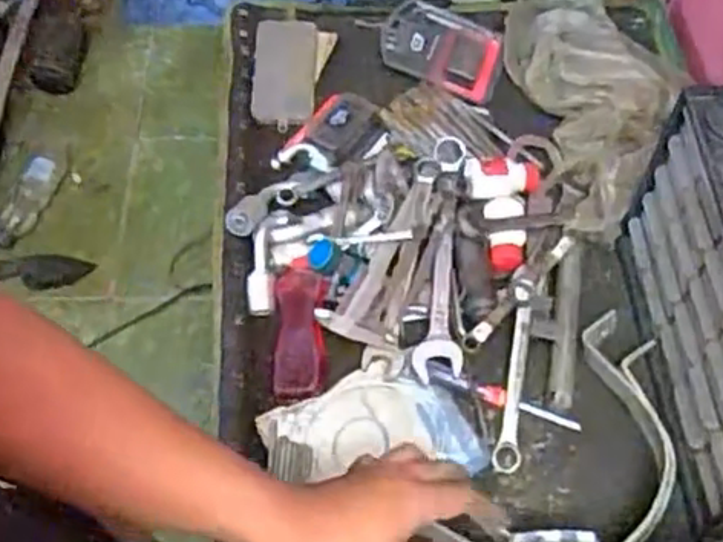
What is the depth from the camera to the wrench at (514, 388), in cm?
76.4
